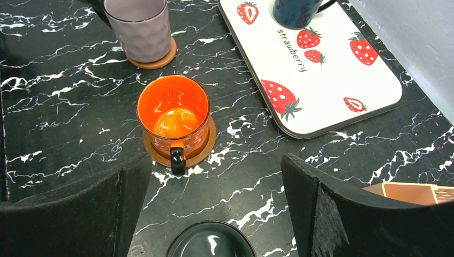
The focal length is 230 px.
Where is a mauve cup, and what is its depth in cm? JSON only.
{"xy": [147, 45], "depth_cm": 35.5}
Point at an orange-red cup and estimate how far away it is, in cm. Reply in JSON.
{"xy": [172, 103], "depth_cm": 33.4}
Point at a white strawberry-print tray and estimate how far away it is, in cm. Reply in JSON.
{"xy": [328, 84], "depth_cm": 42.5}
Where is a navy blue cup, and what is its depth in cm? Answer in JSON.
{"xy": [294, 12], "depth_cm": 43.6}
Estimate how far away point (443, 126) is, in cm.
41.8
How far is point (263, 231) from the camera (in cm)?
31.6
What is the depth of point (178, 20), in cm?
45.5
